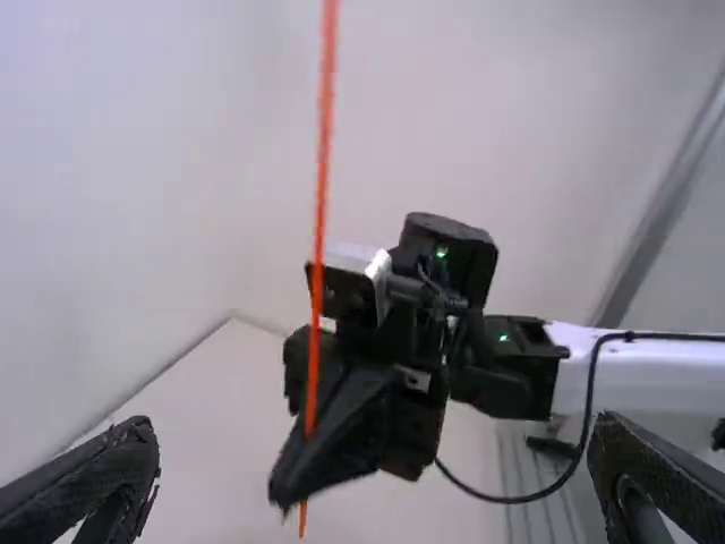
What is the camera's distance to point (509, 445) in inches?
35.11

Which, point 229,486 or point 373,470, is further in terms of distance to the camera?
point 229,486

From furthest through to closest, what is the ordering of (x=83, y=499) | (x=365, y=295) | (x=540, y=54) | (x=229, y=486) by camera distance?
(x=540, y=54) > (x=229, y=486) > (x=365, y=295) > (x=83, y=499)

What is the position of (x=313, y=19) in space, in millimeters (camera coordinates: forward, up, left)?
(851, 497, 115)

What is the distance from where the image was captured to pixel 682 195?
30.45 inches

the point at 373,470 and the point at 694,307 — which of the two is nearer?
the point at 373,470

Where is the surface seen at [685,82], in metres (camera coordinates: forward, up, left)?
(0.759, 0.337, -0.544)

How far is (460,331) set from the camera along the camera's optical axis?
0.323m

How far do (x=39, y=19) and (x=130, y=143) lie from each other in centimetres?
18.1

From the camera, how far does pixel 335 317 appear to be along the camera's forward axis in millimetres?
252

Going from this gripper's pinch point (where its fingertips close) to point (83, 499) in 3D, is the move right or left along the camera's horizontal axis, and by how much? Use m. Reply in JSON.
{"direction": "left", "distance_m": 0.047}

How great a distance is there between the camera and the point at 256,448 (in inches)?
29.17

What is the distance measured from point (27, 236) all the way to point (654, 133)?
967 mm

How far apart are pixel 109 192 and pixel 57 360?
23.6cm

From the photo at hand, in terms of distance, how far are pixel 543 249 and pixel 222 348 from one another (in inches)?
28.06

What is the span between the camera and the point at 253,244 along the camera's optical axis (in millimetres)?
1025

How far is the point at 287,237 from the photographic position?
1002mm

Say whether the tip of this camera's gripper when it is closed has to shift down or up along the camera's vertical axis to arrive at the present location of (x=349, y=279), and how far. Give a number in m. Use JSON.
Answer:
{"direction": "up", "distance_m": 0.033}

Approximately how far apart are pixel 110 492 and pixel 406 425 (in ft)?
0.658

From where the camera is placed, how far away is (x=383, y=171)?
913 mm

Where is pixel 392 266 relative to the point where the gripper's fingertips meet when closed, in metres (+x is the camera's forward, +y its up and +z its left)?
(0.139, 0.039, -0.010)

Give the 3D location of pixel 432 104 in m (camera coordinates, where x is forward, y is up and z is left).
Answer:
(0.855, 0.332, -0.116)

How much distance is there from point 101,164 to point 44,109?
0.103m

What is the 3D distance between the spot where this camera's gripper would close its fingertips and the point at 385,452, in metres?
0.171

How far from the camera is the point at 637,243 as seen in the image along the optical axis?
32.51 inches

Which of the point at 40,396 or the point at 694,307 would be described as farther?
the point at 694,307

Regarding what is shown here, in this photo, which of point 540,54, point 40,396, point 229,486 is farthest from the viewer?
point 540,54
